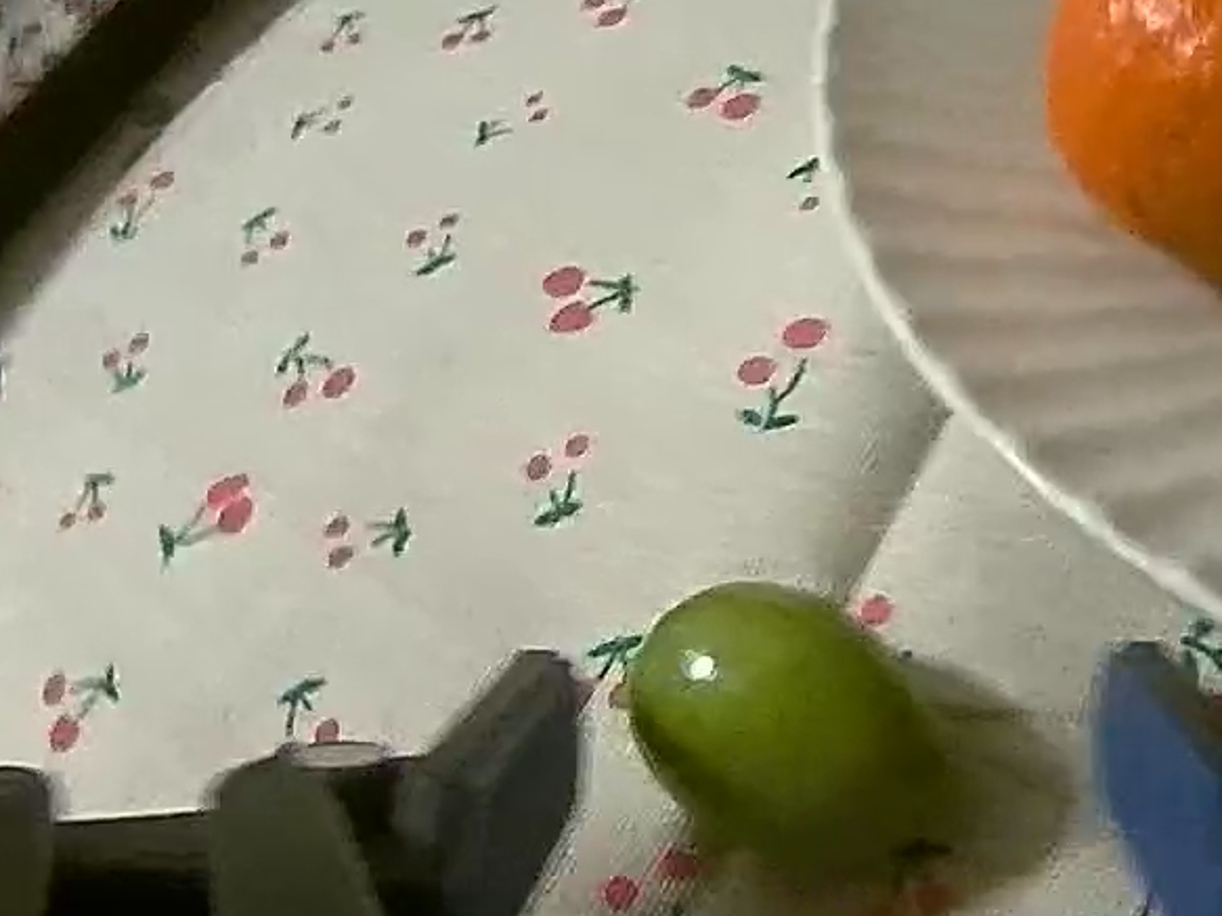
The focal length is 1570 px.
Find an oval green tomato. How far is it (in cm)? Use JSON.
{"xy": [784, 728], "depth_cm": 15.0}
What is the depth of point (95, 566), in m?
0.221
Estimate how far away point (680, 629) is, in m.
0.160
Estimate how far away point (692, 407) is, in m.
0.209
